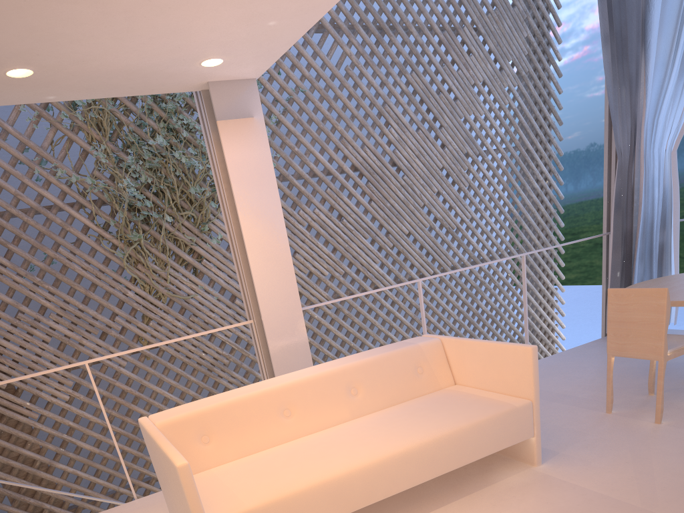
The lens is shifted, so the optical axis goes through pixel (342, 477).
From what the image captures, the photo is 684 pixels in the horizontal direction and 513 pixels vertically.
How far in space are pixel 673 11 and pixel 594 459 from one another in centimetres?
190

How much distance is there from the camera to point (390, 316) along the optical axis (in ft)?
18.0

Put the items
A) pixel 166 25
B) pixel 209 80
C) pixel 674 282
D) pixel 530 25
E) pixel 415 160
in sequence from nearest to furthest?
1. pixel 166 25
2. pixel 209 80
3. pixel 674 282
4. pixel 415 160
5. pixel 530 25

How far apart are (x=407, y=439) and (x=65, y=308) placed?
234cm

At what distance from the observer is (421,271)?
4139 millimetres

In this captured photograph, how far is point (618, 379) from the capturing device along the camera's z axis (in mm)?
2153

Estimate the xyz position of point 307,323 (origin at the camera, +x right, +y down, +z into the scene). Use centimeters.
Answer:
(-23, -103, 369)

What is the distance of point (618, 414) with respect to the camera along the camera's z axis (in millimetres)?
1835

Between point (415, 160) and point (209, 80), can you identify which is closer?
point (209, 80)

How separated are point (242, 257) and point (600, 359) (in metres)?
1.61

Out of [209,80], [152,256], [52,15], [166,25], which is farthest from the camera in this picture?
[152,256]

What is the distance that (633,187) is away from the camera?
2.48 meters

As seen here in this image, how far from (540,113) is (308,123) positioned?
227 centimetres

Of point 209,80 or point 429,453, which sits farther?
point 209,80

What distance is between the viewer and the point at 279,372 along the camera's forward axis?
1927 millimetres

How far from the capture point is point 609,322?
1.74 metres

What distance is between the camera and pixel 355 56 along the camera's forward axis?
343 centimetres

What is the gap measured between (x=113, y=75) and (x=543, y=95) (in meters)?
4.26

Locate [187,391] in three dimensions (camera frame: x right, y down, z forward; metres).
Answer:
(-0.94, -0.52, 3.35)

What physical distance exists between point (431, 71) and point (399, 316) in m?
1.63

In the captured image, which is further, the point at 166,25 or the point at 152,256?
the point at 152,256

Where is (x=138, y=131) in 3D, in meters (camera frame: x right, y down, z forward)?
(-1.06, -1.81, 2.87)

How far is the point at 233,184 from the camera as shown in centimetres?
169
